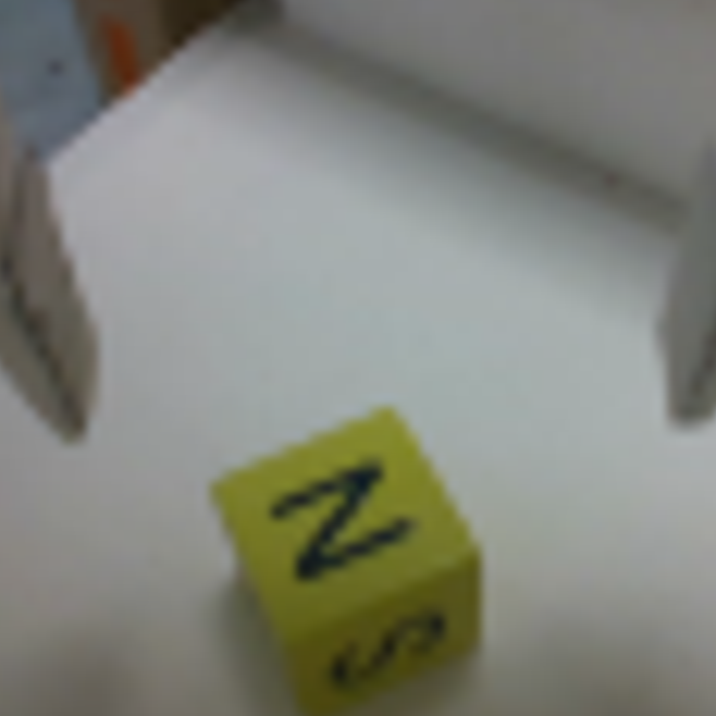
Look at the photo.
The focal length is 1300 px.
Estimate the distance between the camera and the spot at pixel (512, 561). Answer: The distance between the lens and the spot at pixel (512, 561) is 24.0 cm.
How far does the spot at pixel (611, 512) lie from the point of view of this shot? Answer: The spot at pixel (611, 512) lies at roughly 24.3 cm from the camera.
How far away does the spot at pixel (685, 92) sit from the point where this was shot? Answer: The spot at pixel (685, 92) lies at roughly 26.2 cm from the camera.
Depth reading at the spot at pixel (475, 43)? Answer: The spot at pixel (475, 43) is at a depth of 28.9 cm.
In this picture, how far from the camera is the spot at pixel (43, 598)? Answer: The spot at pixel (43, 598) appears at a camera distance of 24.4 cm.
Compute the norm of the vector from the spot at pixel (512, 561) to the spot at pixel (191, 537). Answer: As the crow flies, the spot at pixel (512, 561) to the spot at pixel (191, 537) is 6.1 cm.
